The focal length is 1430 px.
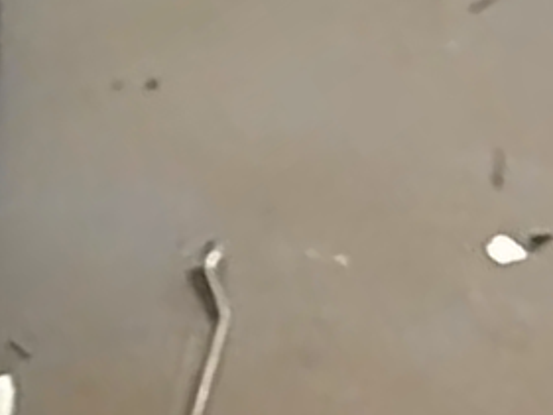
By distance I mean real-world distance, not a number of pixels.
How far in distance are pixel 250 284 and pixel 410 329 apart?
0.172m

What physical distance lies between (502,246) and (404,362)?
0.553 feet

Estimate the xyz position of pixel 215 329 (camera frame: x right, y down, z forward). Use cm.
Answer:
(-6.2, 12.5, 146.8)

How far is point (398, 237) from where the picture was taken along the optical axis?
151.9cm

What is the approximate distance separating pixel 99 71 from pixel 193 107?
11.7cm

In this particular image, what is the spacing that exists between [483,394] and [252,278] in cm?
26.7

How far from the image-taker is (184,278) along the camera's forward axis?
1.493 m

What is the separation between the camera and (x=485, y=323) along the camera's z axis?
1.477 meters

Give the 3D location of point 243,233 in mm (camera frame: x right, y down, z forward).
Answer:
(-35, 27, 1511)

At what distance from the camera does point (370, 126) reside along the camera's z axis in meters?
1.570

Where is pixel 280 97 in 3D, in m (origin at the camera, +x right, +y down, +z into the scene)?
(0.005, -0.122, 1.589)

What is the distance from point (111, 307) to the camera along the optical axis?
4.864 feet

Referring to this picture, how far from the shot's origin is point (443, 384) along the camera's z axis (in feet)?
4.760

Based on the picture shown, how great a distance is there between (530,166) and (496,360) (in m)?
0.229

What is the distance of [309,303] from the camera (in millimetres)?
1483

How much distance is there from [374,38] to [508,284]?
334mm

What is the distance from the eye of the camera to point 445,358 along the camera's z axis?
146.3cm

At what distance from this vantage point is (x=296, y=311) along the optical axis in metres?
1.479
